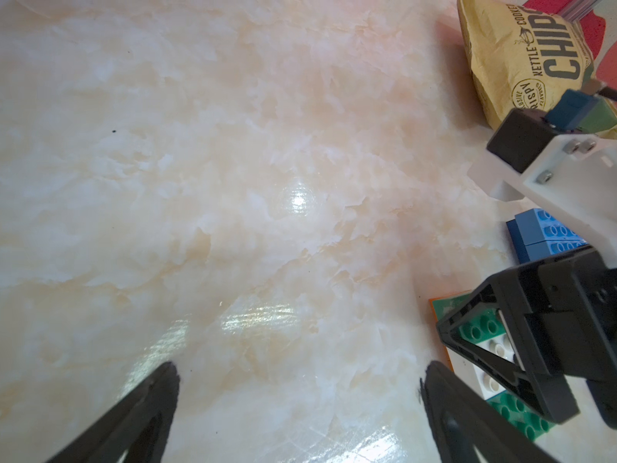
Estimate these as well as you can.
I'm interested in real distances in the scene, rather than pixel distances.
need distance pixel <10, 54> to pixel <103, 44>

57 millimetres

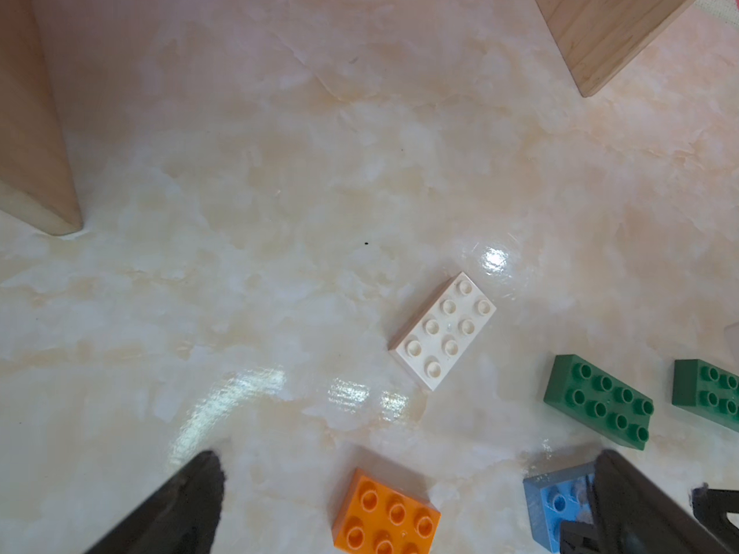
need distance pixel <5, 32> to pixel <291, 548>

287 millimetres

